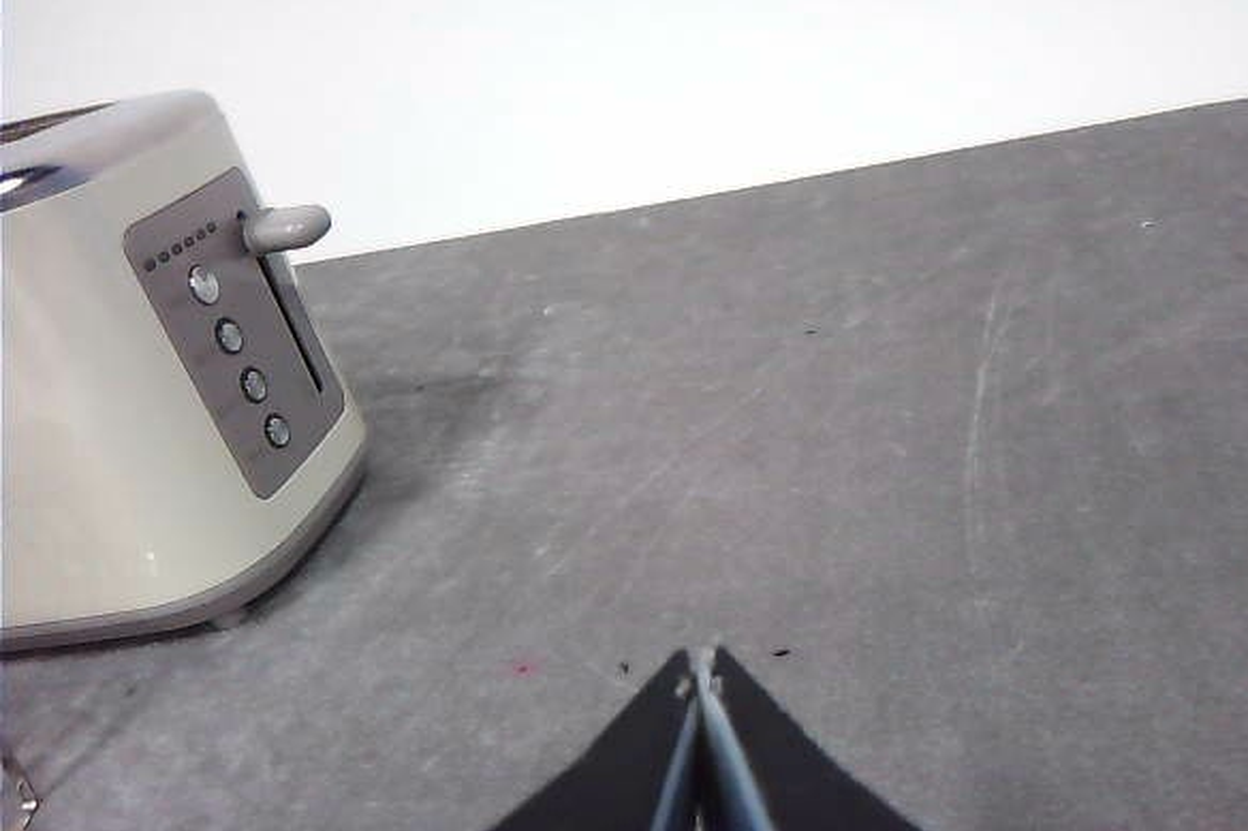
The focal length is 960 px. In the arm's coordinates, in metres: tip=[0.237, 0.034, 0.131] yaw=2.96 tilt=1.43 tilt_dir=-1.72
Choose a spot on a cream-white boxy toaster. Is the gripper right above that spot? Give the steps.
Cream-white boxy toaster: pixel (182, 447)
Spot straight below the gripper: below the picture
Offset right in the picture ~ -0.194 m
Offset up in the picture ~ 0.213 m
Picture right, in the arm's axes = (cos(yaw), sin(yaw)) = (cos(2.96), sin(2.96)) = (-0.984, 0.181)
Picture up, in the arm's axes = (-sin(yaw), cos(yaw)) = (-0.181, -0.984)
Move = offset right * picture right + offset up * picture up = -0.194 * (-0.984, 0.181) + 0.213 * (-0.181, -0.984) = (0.152, -0.245) m
Goal = tip + move = (0.237, 0.034) + (0.152, -0.245) = (0.389, -0.211) m
Length of the move = sqrt(0.152**2 + (-0.245)**2) = 0.288 m
Lined up (within 0.02 m)? 0.288 >= 0.02, so no
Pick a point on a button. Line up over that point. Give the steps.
Button: pixel (201, 278)
Spot straight below the gripper: below the picture
Offset right in the picture ~ -0.183 m
Offset up in the picture ~ 0.247 m
Picture right, in the arm's axes = (cos(yaw), sin(yaw)) = (cos(2.96), sin(2.96)) = (-0.984, 0.181)
Picture up, in the arm's axes = (-sin(yaw), cos(yaw)) = (-0.181, -0.984)
Move = offset right * picture right + offset up * picture up = -0.183 * (-0.984, 0.181) + 0.247 * (-0.181, -0.984) = (0.135, -0.276) m
Goal = tip + move = (0.237, 0.034) + (0.135, -0.276) = (0.372, -0.242) m
Length of the move = sqrt(0.135**2 + (-0.276)**2) = 0.307 m
Lined up before the move (within 0.02 m)? 0.307 >= 0.02, so no
